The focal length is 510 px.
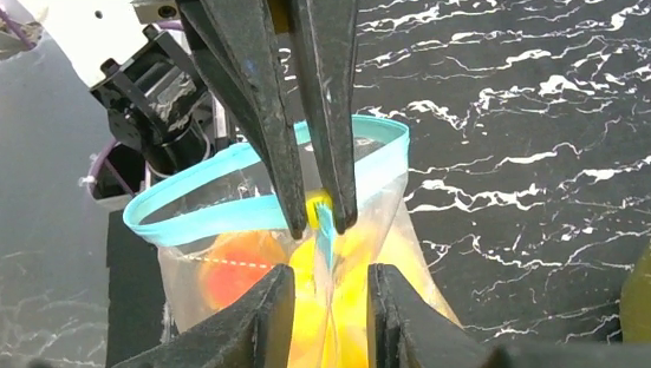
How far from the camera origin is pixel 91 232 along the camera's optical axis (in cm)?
51.6

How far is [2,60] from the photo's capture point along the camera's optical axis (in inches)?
27.68

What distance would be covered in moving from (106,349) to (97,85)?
0.722 ft

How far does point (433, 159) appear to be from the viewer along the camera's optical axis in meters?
0.513

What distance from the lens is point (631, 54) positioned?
0.565 m

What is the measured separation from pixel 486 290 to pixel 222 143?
30.4 cm

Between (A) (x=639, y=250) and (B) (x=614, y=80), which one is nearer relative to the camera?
(A) (x=639, y=250)

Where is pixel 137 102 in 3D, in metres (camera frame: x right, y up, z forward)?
(-0.149, 0.065, 0.424)

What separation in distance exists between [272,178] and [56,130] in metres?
0.551

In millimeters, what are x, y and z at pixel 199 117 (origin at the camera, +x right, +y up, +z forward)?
(-132, 70, 555)

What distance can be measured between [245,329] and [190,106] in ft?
1.256

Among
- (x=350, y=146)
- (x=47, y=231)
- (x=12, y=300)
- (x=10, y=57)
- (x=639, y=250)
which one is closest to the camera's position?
(x=350, y=146)

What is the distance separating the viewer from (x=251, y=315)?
10.7 centimetres

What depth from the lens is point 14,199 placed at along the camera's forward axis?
1.822 ft

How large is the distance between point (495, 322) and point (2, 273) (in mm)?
458

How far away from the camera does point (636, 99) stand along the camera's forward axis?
1.726 ft

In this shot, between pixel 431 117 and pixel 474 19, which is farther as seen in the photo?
pixel 474 19

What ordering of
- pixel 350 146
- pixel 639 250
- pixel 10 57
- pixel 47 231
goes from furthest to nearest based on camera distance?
pixel 10 57
pixel 47 231
pixel 639 250
pixel 350 146

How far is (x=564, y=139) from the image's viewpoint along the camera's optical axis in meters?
0.508

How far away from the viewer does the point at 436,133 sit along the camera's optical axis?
53.3cm

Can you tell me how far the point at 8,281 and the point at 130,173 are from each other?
0.150 metres

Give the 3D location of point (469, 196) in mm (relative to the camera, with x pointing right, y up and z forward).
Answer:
(138, -12, 482)
